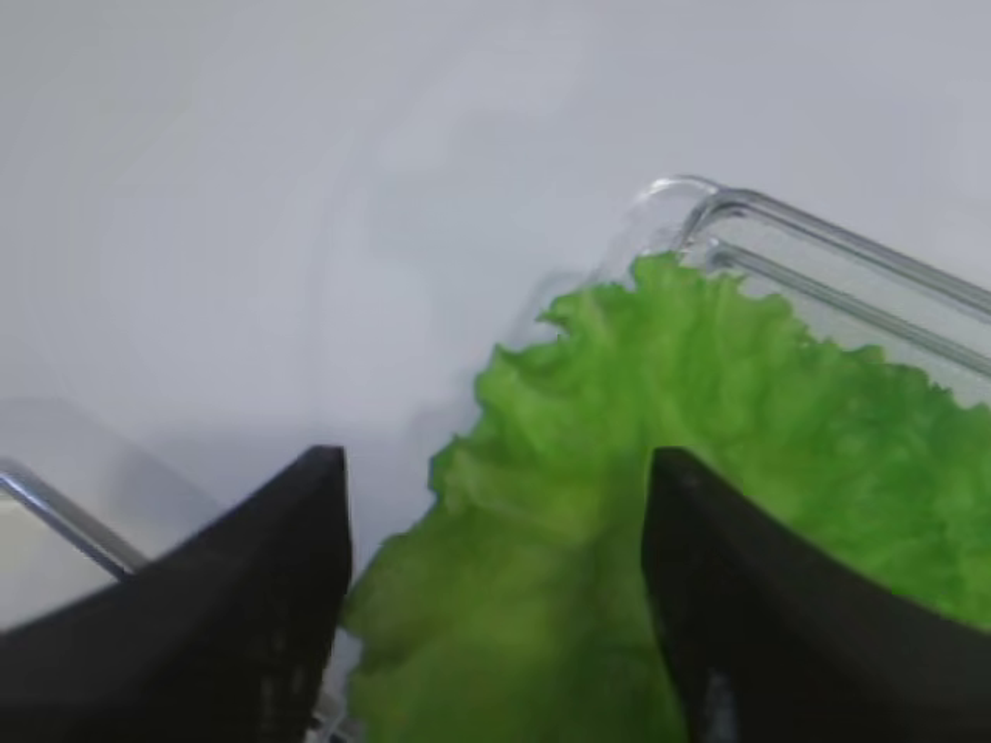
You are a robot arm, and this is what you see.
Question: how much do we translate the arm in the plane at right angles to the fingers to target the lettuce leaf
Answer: The offset is 0.0 in right and 0.5 in down.

